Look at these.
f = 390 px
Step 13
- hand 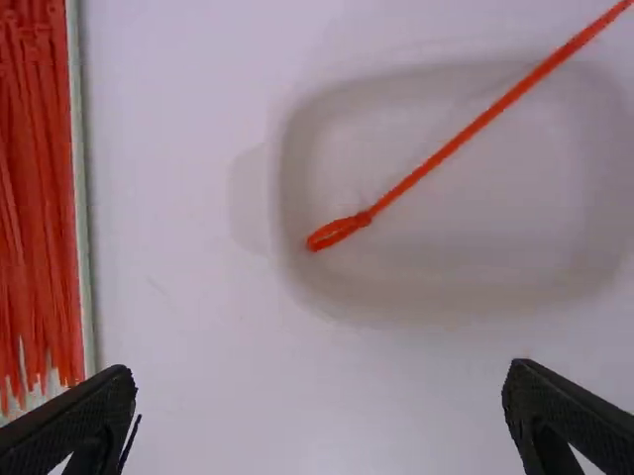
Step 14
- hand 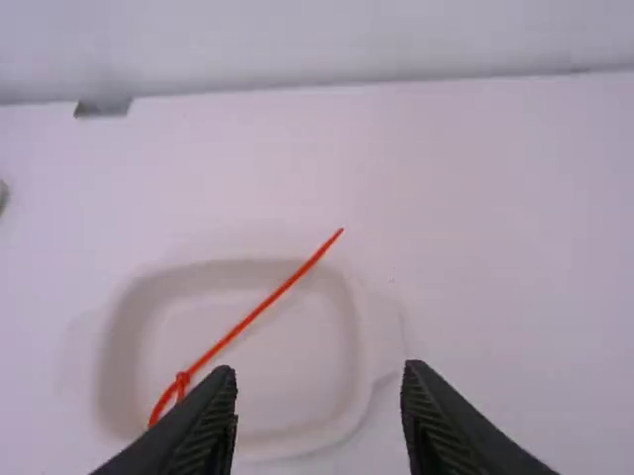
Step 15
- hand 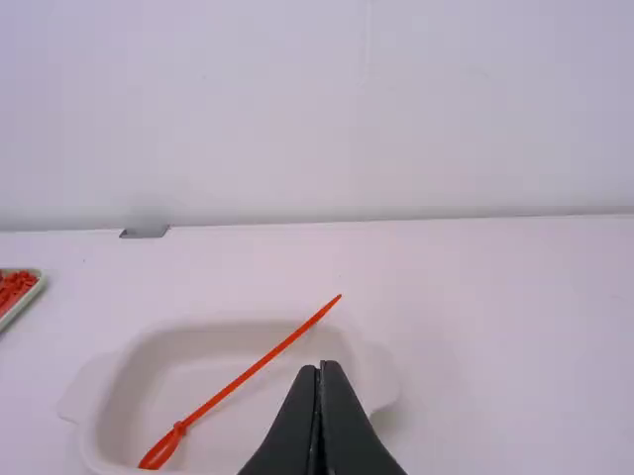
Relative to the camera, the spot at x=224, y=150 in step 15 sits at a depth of fifty-four centimetres.
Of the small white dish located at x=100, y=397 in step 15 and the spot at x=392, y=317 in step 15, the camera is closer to the small white dish located at x=100, y=397 in step 15.
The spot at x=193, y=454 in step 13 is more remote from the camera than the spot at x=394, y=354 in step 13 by four centimetres.
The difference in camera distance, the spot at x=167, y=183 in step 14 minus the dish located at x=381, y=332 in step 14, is thirteen centimetres.
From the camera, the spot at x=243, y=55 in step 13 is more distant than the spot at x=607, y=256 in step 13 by five centimetres.
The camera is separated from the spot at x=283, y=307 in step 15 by forty-two centimetres.
